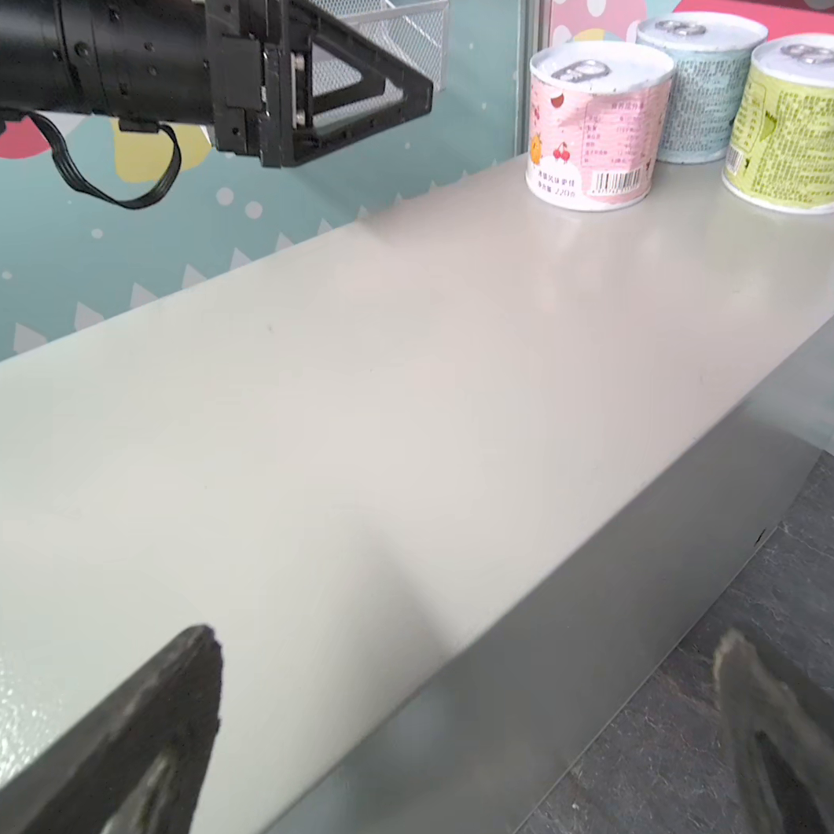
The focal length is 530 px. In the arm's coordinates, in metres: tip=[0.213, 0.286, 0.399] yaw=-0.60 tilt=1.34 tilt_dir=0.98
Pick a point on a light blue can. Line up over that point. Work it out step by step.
Light blue can: at (708, 42)
Going straight down, the gripper lands at: (466, 744)
Error right in the picture ≈ 0.141 m
Error up in the picture ≈ 0.302 m
Picture right, in the arm's axes = (cos(yaw), sin(yaw)) = (cos(-0.60), sin(-0.60)) = (0.825, -0.565)
Picture up, in the arm's axes = (-sin(yaw), cos(yaw)) = (0.565, 0.825)
Move = error right · picture right + error up · picture up = 0.141 · (0.825, -0.565) + 0.302 · (0.565, 0.825) = (0.287, 0.169) m
New position = tip + move = (0.213, 0.286) + (0.287, 0.169) = (0.500, 0.455) m
Distance to move = √(0.287² + 0.169²) = 0.333 m
Lined up to begin with (within 0.02 m)? 0.333 ≥ 0.02, so no
